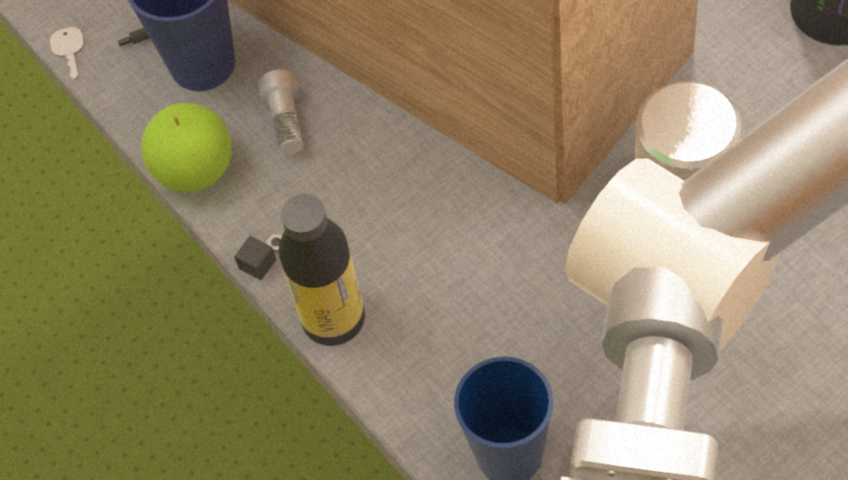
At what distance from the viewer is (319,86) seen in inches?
55.30

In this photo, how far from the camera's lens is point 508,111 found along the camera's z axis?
4.155ft

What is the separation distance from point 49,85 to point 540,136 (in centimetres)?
148.6

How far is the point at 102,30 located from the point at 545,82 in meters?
0.44

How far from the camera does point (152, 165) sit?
1326mm

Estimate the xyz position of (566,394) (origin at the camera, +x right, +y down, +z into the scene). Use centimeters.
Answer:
(10.3, 11.2, 125.1)

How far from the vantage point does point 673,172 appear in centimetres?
122.1

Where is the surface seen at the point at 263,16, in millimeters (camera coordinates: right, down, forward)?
(-133, -185, 1431)

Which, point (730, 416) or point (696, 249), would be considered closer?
point (696, 249)

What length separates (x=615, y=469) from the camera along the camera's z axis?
3.316 feet

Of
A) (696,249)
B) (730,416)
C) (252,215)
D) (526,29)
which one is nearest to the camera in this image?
(696,249)

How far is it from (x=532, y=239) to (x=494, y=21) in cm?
20.6

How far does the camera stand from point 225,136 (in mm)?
1335

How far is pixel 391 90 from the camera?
1374 millimetres

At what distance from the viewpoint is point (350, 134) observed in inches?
54.29

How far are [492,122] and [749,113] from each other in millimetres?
213

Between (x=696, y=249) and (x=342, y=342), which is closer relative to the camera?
(x=696, y=249)
